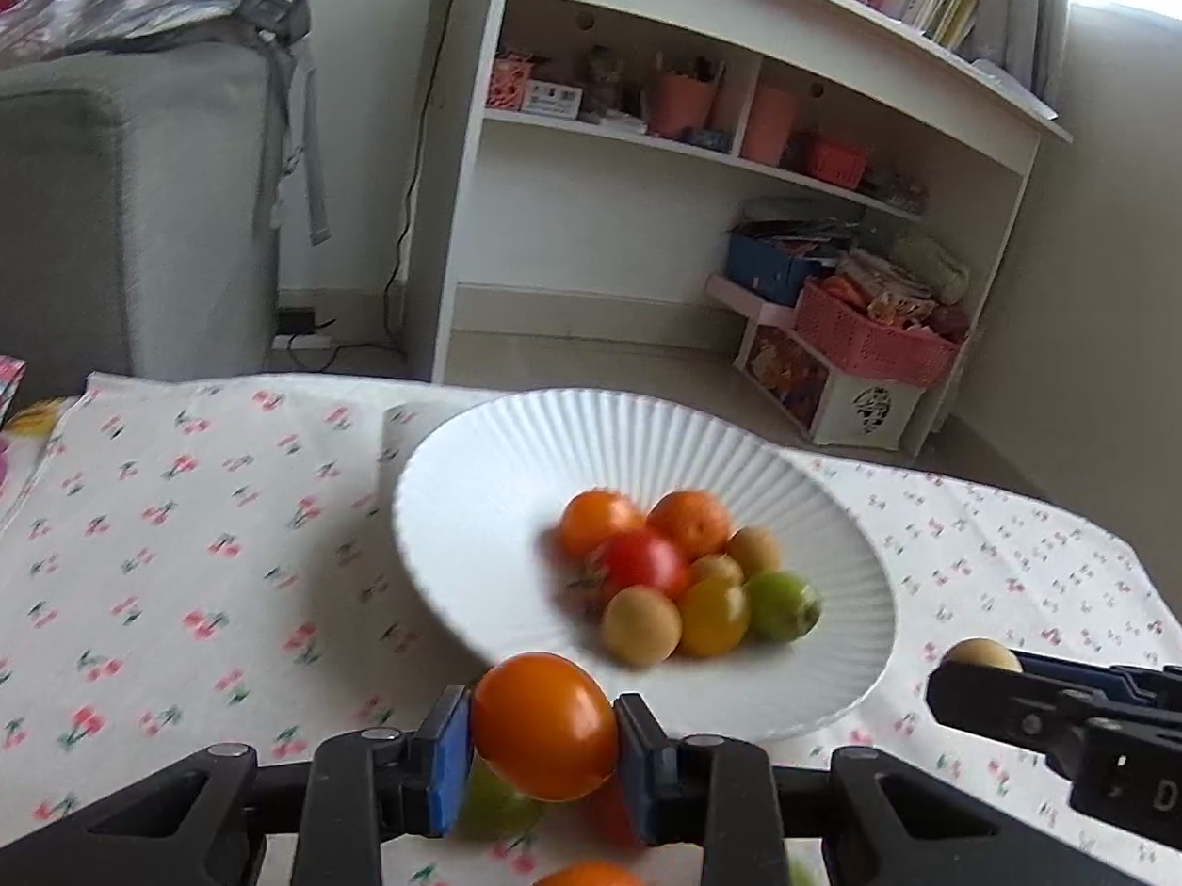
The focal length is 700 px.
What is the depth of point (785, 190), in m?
1.240
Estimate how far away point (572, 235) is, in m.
1.243
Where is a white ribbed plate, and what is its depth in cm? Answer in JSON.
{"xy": [470, 476], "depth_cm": 29.4}
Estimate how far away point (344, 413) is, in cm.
36.7
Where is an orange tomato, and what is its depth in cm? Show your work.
Pixel: (542, 726)
Edge pixels: (489, 671), (603, 784)
Apparent span = √((603 - 489)² + (784 - 671)²) = 161 px
Physical span ≈ 3.3 cm
Distance = focal length × physical span / apparent span = 700 × 3.3 / 161 = 14.3 cm
